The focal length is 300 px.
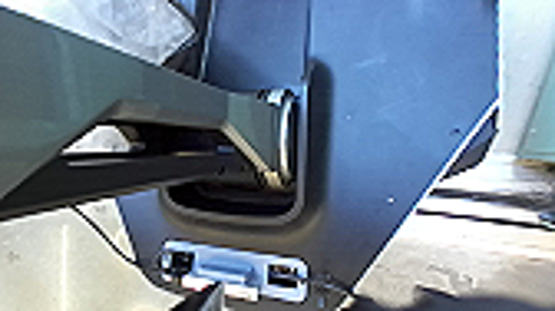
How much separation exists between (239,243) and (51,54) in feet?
1.163

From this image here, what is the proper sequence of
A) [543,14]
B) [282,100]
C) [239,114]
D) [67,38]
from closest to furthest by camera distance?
[67,38] < [239,114] < [282,100] < [543,14]

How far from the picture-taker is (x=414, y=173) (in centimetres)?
36.6

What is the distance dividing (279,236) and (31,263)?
43.94 inches

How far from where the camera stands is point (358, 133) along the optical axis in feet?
1.260

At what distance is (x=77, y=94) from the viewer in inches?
5.23

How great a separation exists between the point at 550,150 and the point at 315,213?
1.512ft

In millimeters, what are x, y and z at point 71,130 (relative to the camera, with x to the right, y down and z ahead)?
(-90, -11, 130)

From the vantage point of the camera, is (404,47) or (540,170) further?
(540,170)

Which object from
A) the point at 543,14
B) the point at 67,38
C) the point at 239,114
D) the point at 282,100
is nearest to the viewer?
the point at 67,38

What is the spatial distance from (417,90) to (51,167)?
14.68 inches

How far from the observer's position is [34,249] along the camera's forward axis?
1.045 metres

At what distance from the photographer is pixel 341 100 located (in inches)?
15.41

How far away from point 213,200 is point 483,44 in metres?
0.408

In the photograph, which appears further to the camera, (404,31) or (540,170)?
(540,170)

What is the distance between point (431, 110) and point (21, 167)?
1.263 ft

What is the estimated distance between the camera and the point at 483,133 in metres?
0.364

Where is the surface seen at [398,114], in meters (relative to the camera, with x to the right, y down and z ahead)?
(0.152, -0.052, 0.374)

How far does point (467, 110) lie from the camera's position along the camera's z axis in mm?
352

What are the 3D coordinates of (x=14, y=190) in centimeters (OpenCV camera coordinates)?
(-10.3, 1.4, 11.8)

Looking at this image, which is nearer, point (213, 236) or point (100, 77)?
point (100, 77)

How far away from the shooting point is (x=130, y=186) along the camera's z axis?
179mm

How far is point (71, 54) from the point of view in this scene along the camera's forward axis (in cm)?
13.0
